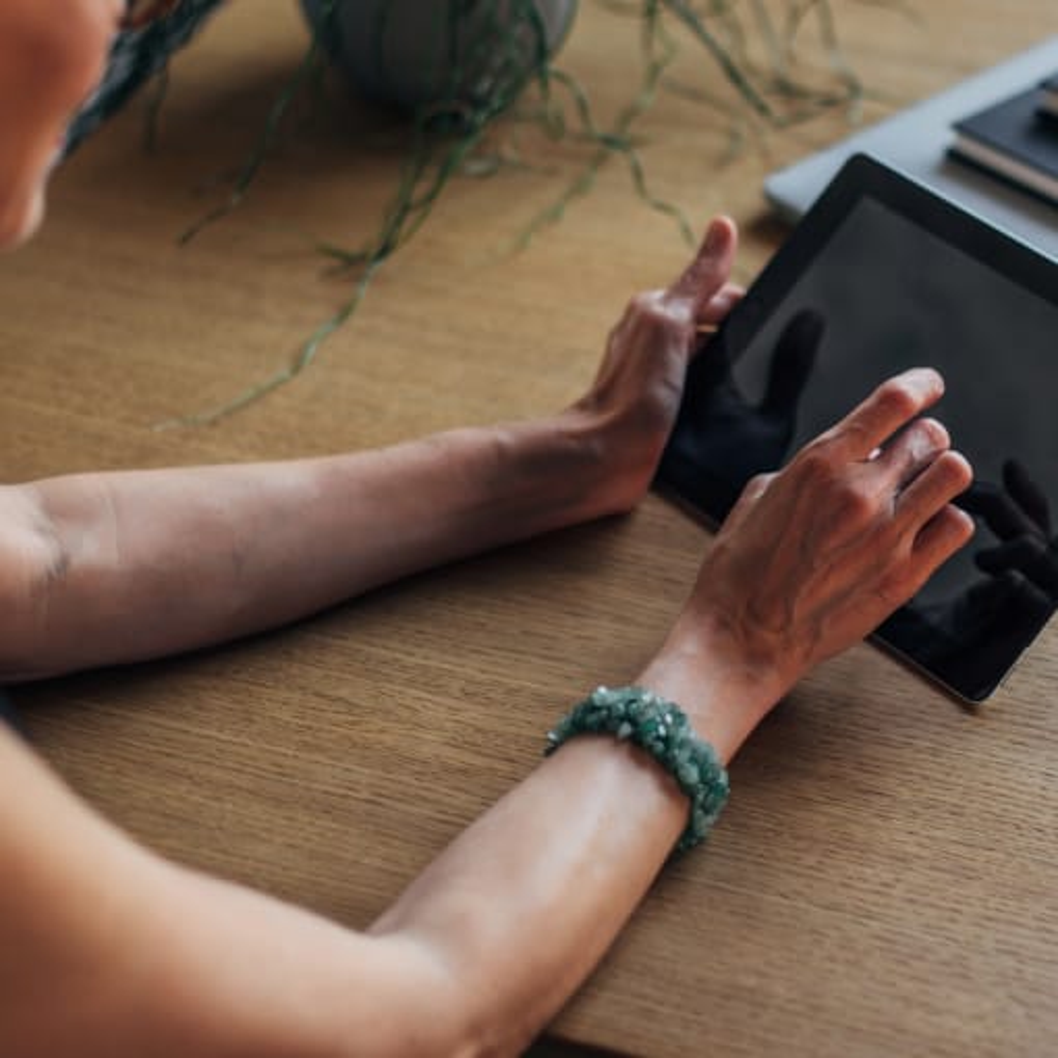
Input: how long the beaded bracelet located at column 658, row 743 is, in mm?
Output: 73 millimetres
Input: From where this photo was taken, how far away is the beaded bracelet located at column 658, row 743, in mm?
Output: 896 millimetres
